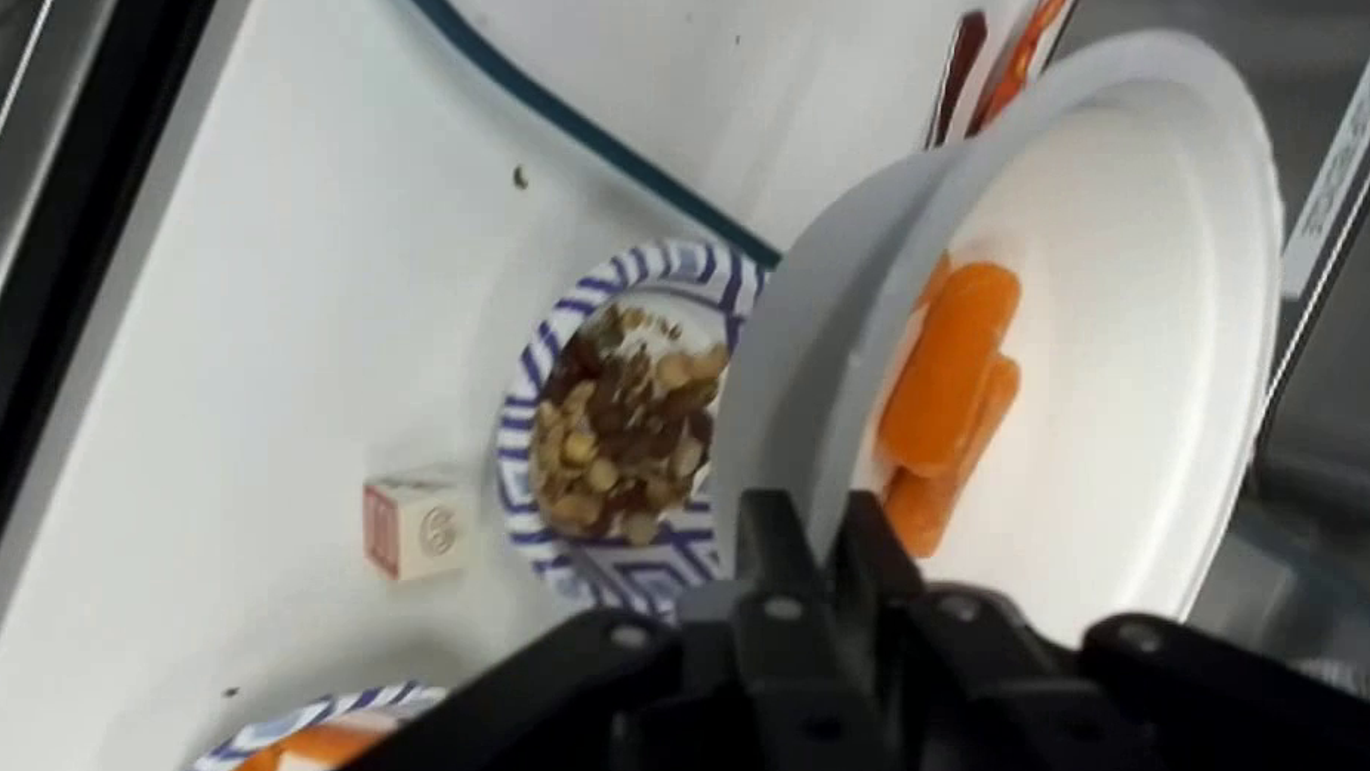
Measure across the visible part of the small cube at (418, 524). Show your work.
Actual span ≈ 3.7 cm
Edge pixels: (364, 529), (467, 521)
Apparent span = sqrt((467 - 364)^2 + (529 - 521)^2) = 103 px
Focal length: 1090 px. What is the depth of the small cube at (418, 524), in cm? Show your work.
Distance = focal length * actual span / apparent span = 1090 * 3.7 / 103 = 39.2 cm
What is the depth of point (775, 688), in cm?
10.4
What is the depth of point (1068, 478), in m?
0.26
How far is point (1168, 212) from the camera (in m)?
0.23
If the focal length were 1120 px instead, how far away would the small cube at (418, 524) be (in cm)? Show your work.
Distance = focal length * actual span / apparent span = 1120 * 3.7 / 103 = 40.2 cm
